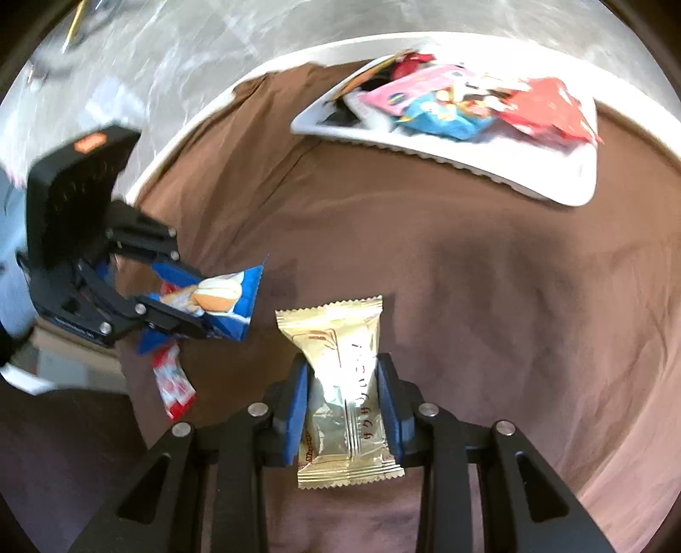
- How much further from the lens than point (549, 394) is point (215, 333) (centimetres)? Leave out the unit.
= 6
- Camera distance of point (545, 178) (centimetres)? Leave out the unit.
= 16
- How far is point (301, 289) from where the picture was taken (centimetres)? Leave out the unit.
= 20
- distance from point (375, 396) to point (391, 265) (centimetres)? Leave out the unit.
= 11
- How long would a straight line from point (215, 333) to point (549, 394) be (centimetres)? Leave out the unit.
= 24
- Is the camera more than 5 centimetres away from point (305, 337)? Return a boolean.
= True
- For point (391, 265) and point (375, 396), whose distance to the camera is larger?
= point (391, 265)
